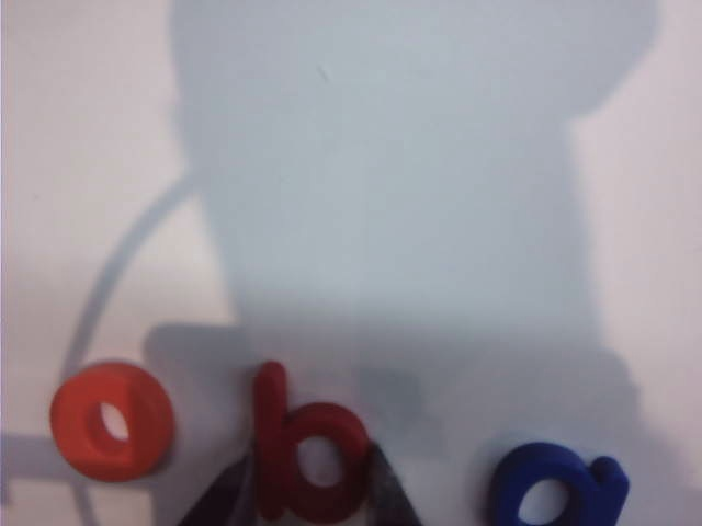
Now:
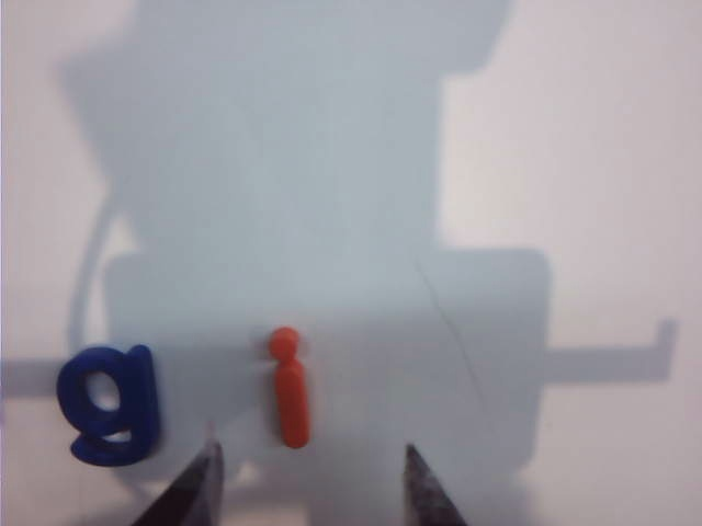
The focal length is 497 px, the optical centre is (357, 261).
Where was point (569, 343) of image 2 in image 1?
out of view
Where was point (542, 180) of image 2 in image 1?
out of view
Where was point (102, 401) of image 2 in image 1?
[524, 507]
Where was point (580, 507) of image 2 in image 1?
out of view
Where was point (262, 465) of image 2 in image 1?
out of view
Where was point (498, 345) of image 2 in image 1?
out of view
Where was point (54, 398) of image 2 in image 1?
[456, 481]
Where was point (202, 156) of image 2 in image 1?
out of view
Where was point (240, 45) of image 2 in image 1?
out of view
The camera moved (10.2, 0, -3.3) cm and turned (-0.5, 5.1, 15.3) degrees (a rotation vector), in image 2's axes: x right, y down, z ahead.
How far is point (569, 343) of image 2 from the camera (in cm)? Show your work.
Match in image 1: out of view, so can't triangulate
Estimated depth ≈ 13.7 cm
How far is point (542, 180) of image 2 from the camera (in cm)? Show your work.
Match in image 1: out of view, so can't triangulate
Estimated depth ≈ 12.7 cm
